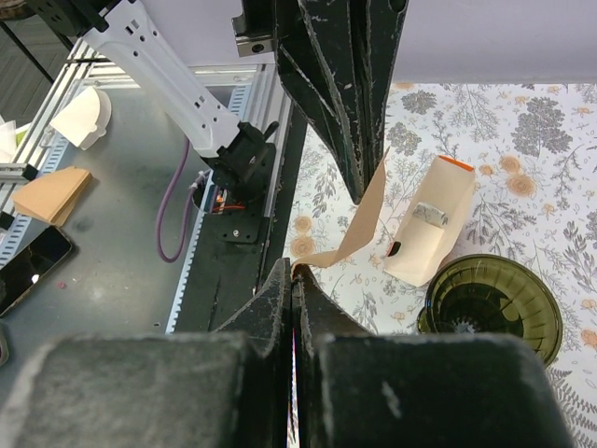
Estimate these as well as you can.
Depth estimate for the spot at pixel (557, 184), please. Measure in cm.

56.0 cm

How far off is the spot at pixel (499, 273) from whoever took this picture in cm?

32.8 cm

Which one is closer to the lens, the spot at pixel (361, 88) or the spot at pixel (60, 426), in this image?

the spot at pixel (60, 426)

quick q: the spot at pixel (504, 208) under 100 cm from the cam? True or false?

true

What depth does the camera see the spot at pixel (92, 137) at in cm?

74.5 cm

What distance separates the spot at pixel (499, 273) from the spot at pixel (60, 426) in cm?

36.2 cm

